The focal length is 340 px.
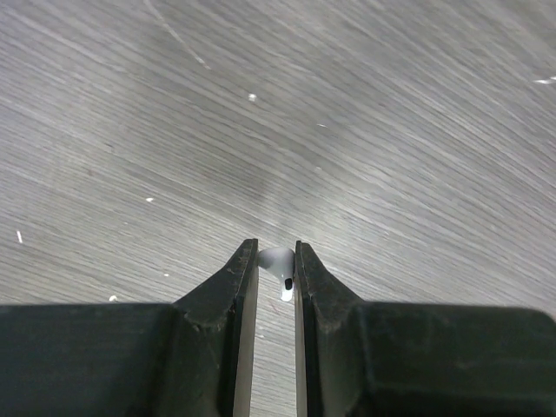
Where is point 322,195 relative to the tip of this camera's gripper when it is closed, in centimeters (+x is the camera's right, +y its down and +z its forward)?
(2.6, -2.5, 3.4)

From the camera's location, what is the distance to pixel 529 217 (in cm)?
20.5

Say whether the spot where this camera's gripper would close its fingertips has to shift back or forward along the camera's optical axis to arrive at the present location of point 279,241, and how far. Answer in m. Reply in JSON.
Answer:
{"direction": "forward", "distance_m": 0.041}

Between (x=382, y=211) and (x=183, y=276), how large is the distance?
0.387 ft

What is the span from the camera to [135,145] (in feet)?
0.531

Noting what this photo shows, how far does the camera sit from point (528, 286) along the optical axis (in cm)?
22.7

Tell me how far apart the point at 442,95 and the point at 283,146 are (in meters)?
0.085

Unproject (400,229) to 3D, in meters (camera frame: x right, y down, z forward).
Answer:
(0.071, 0.012, 0.197)

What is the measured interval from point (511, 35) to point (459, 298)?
0.510ft

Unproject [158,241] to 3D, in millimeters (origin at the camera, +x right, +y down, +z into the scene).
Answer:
(-64, 17, 182)

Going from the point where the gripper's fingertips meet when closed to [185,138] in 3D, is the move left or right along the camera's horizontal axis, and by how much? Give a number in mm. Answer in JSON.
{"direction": "left", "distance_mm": 42}

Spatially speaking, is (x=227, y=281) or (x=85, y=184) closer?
(x=227, y=281)

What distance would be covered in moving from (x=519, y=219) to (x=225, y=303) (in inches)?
7.98

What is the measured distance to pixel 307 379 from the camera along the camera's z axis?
65 millimetres

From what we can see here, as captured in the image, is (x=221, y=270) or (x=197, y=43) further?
(x=197, y=43)

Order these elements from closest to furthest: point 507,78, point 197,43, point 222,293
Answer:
1. point 222,293
2. point 197,43
3. point 507,78

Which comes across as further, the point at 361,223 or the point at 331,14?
the point at 361,223

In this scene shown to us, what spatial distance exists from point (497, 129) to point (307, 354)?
0.575 ft

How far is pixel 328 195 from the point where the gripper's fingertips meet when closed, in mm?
52

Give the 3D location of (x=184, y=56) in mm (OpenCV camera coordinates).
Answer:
(-42, -68, 150)

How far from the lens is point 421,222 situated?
0.198 metres

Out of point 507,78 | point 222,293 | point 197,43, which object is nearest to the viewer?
point 222,293

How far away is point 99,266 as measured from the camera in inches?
7.21

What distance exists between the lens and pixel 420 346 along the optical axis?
0.105 feet

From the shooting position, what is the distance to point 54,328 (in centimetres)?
3.3

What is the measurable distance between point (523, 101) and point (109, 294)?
248 millimetres

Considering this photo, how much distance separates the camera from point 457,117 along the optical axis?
17.6 cm
